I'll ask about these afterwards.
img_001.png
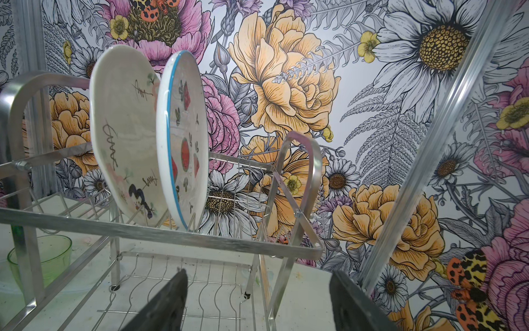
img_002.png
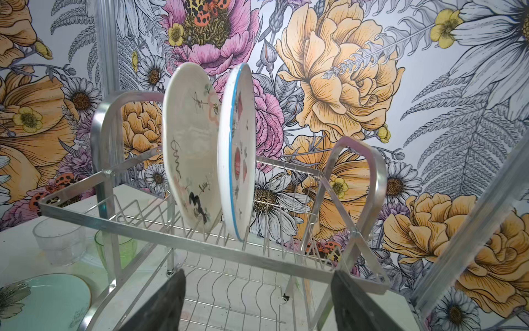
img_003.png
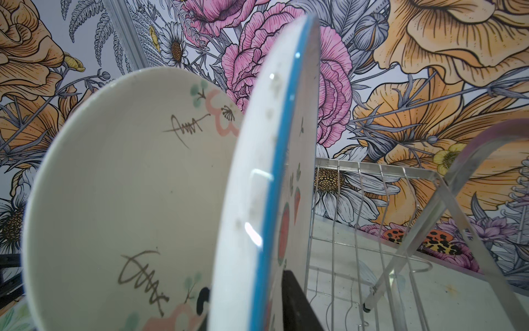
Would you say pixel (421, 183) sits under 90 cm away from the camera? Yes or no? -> Yes.
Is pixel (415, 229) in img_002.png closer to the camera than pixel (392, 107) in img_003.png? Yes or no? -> No.
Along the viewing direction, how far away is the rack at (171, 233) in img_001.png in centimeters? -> 14.5
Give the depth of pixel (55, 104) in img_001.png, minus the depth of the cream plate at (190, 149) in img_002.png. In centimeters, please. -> 39.3
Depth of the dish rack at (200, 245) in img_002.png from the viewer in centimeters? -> 14.8
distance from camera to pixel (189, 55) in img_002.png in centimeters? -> 59.5
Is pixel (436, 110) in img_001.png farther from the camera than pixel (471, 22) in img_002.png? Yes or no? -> Yes.
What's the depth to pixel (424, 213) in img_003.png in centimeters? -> 22.3
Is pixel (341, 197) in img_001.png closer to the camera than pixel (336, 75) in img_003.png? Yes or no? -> No.
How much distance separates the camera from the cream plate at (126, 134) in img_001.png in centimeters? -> 20.5
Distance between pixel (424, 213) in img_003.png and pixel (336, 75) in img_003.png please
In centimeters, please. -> 27.9
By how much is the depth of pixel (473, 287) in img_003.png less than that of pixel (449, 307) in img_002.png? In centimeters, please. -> 9.5
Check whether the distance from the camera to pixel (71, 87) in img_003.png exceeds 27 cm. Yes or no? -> Yes.
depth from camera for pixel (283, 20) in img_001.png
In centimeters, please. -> 50.3
